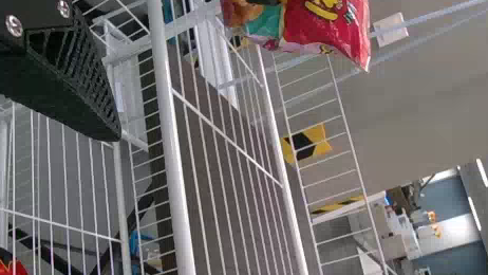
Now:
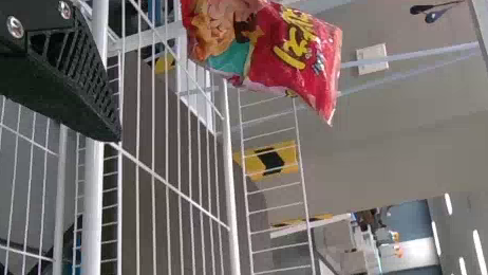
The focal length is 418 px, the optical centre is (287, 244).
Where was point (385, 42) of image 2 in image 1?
[400, 11]
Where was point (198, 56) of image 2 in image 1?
[236, 21]
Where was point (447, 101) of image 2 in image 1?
[472, 59]
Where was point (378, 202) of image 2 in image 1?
[415, 173]
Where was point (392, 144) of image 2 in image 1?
[421, 112]
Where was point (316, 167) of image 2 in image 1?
[346, 147]
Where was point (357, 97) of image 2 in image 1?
[380, 70]
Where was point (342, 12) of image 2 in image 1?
out of view
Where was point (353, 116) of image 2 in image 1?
[378, 90]
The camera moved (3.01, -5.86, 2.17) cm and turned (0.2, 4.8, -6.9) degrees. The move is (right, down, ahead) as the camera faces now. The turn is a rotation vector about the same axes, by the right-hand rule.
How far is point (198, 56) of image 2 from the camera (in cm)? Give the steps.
Match in image 1: (236, 21)
Lens distortion: small
With the camera's turn undone = (236, 21) rotated by (-0.2, -4.8, 6.9) degrees = (228, 14)
Shift in y = 14 − 56 = -42 px
Pixels from centre = 14 − 244 = -230 px
Depth = (focal length × move down − pixels from centre × move ahead) ÷ shift = (418 × (-5.86) − (-230) × 2.17) ÷ (-42) = (-2449.48 − (-499.1)) ÷ (-42) = -1950.38 ÷ (-42) = 46.4 cm
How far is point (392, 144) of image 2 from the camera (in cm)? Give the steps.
Match in image 1: (421, 112)
Lens distortion: small
With the camera's turn undone = (421, 112) rotated by (-0.2, -4.8, 6.9) degrees = (398, 131)
Shift in y = 131 − 144 = -13 px
Pixels from centre = 131 − 244 = -113 px
Depth = (focal length × move down − pixels from centre × move ahead) ÷ shift = (418 × (-5.86) − (-113) × 2.17) ÷ (-13) = (-2449.48 − (-245.21)) ÷ (-13) = -2204.27 ÷ (-13) = 169.6 cm
